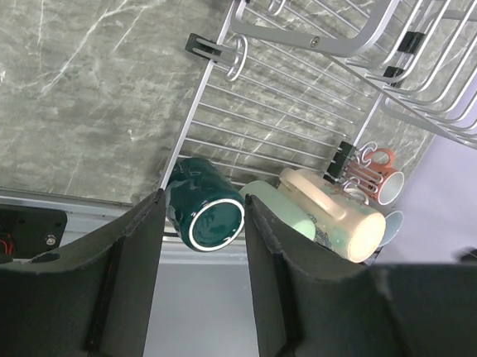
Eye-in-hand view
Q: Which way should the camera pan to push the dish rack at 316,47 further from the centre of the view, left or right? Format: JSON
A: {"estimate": "left"}
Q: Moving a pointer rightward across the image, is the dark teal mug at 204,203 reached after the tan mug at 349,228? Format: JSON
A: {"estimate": "no"}
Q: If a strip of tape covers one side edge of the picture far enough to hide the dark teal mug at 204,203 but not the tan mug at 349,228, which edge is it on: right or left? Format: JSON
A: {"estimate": "left"}
